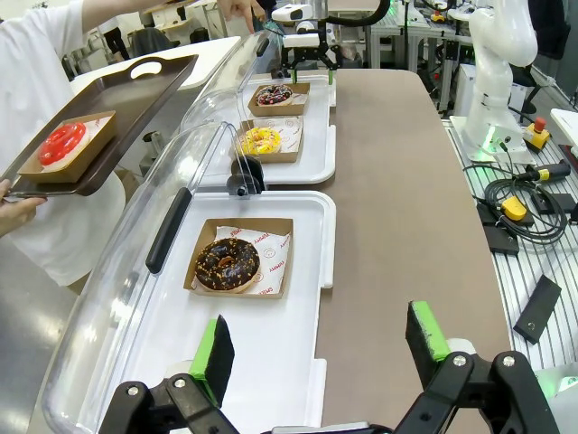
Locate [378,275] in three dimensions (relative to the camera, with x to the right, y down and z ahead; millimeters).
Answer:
(130, 77, 449)

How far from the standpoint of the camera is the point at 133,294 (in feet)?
0.926

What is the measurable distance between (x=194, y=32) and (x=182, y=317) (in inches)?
178.18

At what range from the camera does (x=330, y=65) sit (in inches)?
28.47

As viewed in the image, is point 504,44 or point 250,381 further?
point 504,44

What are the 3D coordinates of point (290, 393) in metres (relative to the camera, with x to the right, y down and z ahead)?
(0.004, 0.202, 0.347)

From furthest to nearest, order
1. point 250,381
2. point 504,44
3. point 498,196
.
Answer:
point 498,196 > point 504,44 > point 250,381

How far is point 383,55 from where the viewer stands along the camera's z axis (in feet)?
9.366

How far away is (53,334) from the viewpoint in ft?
4.471

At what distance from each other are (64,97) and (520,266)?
1025 mm

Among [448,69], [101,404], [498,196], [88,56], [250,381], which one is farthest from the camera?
[88,56]

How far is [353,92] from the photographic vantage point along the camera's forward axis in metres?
0.825

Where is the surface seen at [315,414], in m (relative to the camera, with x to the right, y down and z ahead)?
(0.031, 0.209, 0.311)

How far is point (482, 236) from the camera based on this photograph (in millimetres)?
467

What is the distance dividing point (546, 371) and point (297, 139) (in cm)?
67.5

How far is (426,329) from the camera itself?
10.4cm

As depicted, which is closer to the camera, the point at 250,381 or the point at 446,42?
the point at 250,381

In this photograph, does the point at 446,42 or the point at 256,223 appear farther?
the point at 446,42

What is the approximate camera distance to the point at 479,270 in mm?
428

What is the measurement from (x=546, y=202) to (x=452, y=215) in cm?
41.1

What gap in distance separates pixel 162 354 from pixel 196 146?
10.97 inches

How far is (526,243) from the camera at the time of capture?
599 millimetres

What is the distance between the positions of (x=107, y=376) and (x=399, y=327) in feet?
1.124
